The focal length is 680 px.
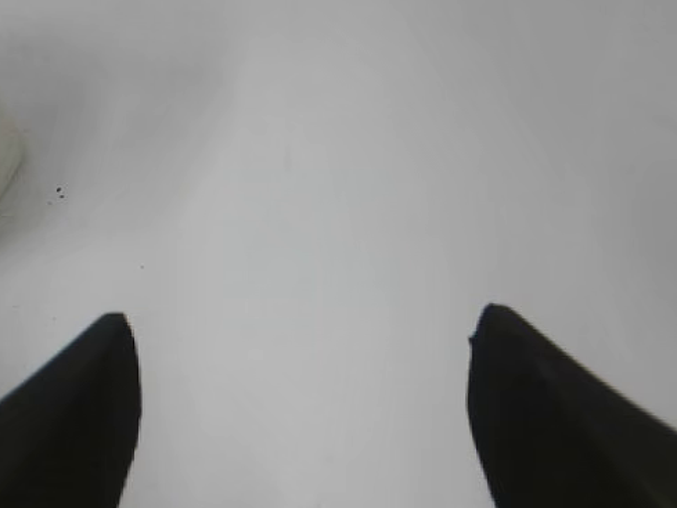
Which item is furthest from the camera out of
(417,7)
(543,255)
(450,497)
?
(417,7)

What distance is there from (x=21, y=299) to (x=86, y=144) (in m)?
0.122

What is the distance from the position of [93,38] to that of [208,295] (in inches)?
10.11

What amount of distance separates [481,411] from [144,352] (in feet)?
0.924

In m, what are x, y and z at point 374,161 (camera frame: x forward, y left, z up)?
(0.450, -0.024, 0.062)

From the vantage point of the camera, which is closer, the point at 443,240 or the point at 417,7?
the point at 443,240

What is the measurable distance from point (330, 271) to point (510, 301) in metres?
0.104

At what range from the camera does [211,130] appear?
462 mm

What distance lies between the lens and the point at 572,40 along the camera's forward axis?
52.9cm

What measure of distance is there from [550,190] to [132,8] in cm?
35.3

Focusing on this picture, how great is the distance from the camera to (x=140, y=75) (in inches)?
19.35

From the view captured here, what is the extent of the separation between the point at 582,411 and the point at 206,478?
0.275 meters

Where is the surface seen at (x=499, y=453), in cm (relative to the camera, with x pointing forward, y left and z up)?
(11.0, -2.5, -3.1)

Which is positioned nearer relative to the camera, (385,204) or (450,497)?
(450,497)

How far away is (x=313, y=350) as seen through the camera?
0.370m

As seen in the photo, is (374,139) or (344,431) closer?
(344,431)

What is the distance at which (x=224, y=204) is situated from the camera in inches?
16.76

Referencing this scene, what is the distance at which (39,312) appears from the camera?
0.378 meters

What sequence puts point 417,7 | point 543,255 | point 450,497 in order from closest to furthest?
point 450,497 < point 543,255 < point 417,7

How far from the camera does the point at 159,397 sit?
35.2 centimetres

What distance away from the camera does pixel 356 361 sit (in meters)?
0.367

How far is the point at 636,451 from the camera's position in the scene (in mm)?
78

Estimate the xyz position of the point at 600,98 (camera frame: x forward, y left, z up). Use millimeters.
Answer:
(491, -187, 111)
